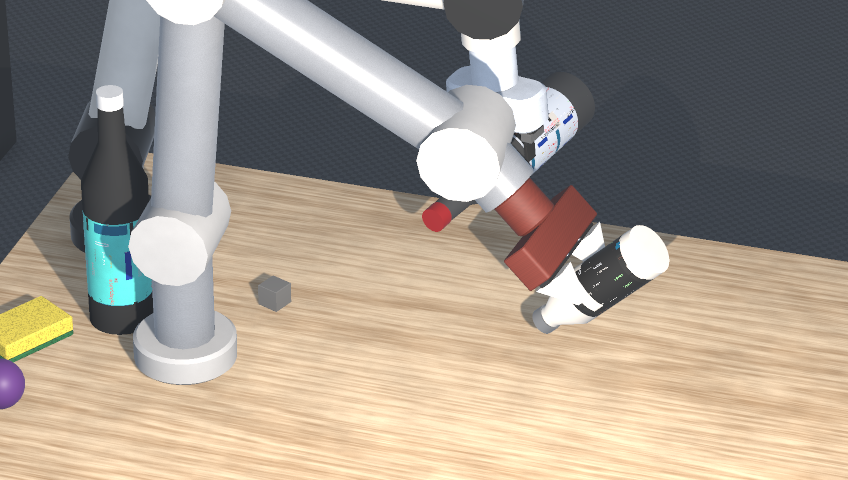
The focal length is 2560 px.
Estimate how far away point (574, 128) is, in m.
3.102
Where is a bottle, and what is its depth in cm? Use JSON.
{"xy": [608, 278], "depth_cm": 272.5}
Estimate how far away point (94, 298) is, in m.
2.962
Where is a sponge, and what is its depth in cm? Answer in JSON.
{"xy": [32, 328], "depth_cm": 293.7}
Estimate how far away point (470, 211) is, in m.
3.221
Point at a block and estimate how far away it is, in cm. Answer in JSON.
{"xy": [274, 293], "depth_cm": 300.7}
